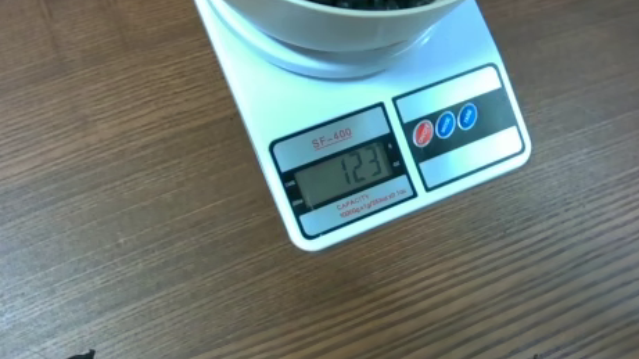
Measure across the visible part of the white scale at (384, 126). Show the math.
Actual span: about 15.1 cm
Edge pixels: (242, 117), (485, 21)
Apparent span = sqrt((485 - 242)^2 + (117 - 21)^2) = 261 px
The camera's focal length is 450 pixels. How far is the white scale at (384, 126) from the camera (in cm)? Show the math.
Distance = focal length * actual span / apparent span = 450 * 15.1 / 261 = 26.0 cm
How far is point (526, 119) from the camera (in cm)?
28.1
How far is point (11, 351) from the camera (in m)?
0.227
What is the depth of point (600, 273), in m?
0.277
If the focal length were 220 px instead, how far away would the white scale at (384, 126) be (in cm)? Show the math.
Distance = focal length * actual span / apparent span = 220 * 15.1 / 261 = 12.7 cm
